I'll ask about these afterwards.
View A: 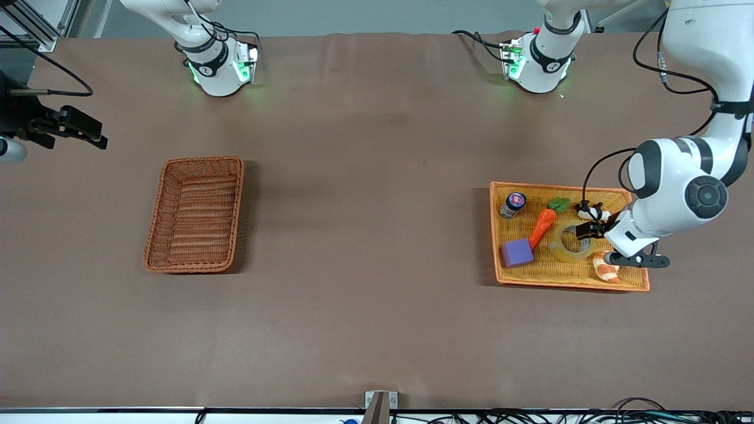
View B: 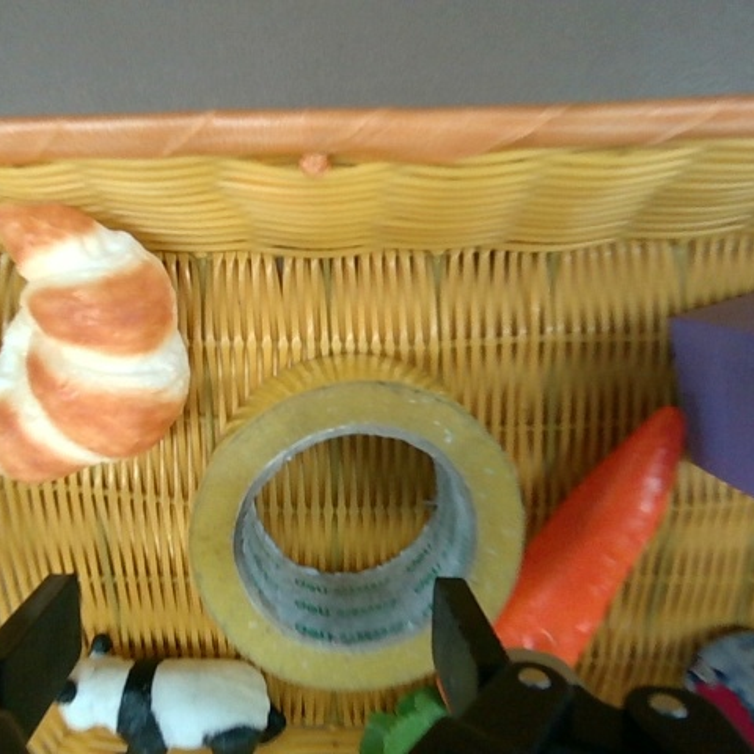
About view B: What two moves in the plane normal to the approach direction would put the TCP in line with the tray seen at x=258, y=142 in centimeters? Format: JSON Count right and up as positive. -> {"right_cm": 0.0, "up_cm": 12.8}
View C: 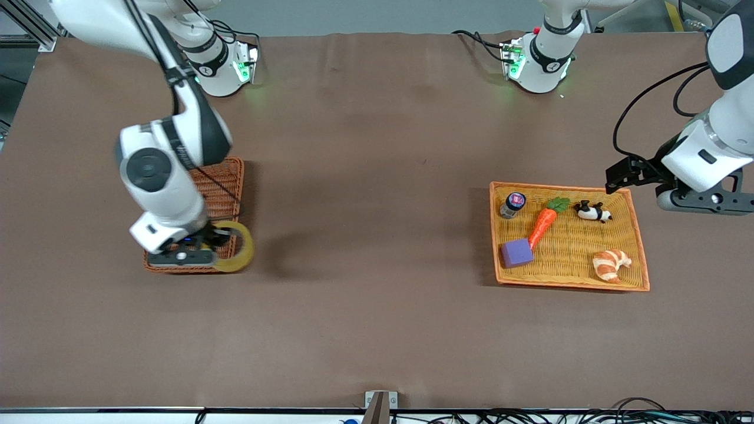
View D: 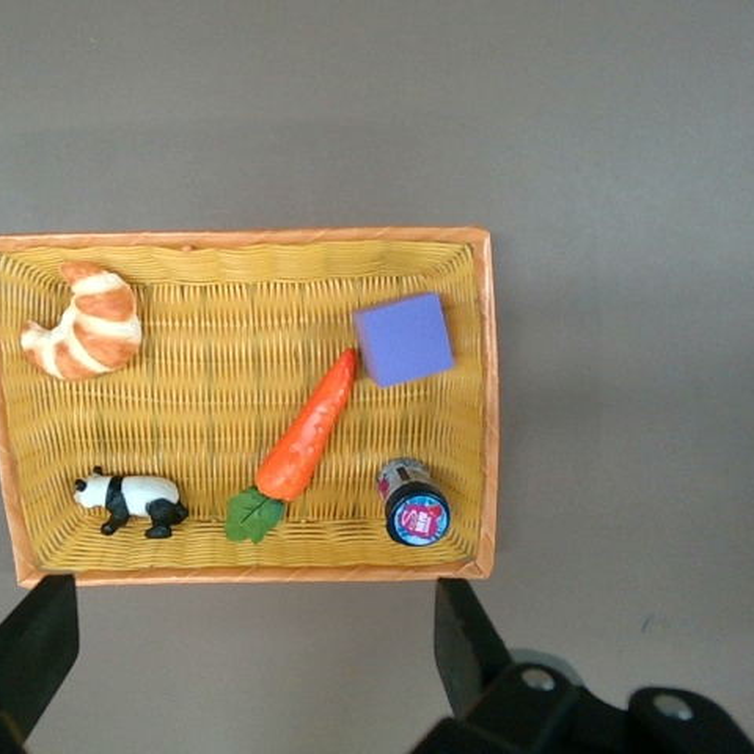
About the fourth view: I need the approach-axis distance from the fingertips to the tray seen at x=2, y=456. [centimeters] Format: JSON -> {"result_cm": 31.4}
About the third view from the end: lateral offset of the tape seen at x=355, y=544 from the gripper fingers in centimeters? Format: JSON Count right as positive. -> {"right_cm": 3.6}
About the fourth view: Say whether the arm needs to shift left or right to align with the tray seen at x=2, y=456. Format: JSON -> {"result": "left"}
